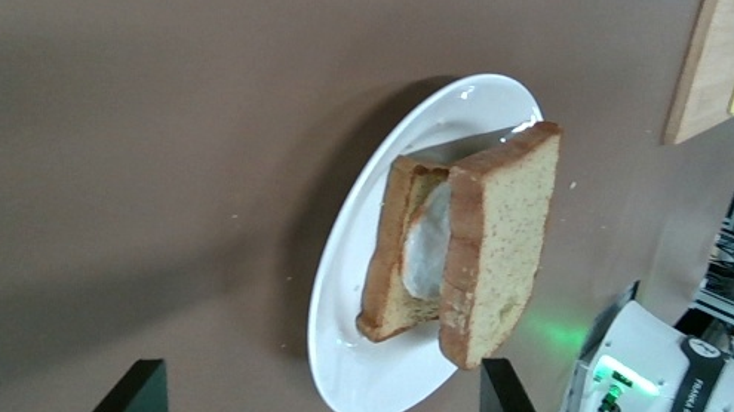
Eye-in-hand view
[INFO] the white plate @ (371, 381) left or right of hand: Right.
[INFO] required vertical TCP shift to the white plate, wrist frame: 0.09 metres down.
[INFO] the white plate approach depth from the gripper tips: 0.17 metres.
